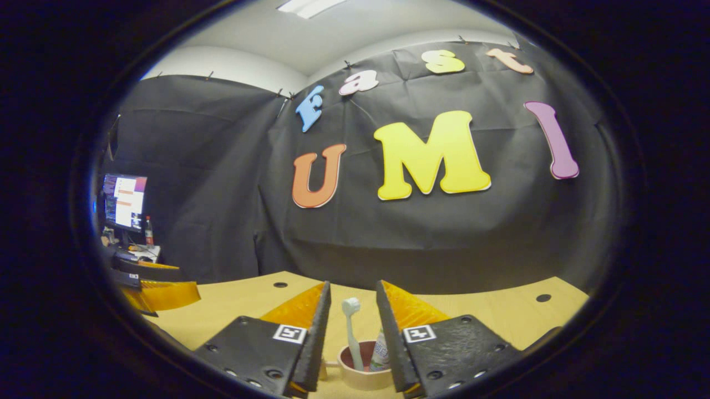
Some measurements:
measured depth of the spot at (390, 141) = 62 centimeters
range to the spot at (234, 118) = 95 centimeters
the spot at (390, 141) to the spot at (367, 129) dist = 15 centimeters
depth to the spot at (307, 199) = 80 centimeters
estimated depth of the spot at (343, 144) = 76 centimeters
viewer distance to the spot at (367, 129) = 70 centimeters
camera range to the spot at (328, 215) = 70 centimeters
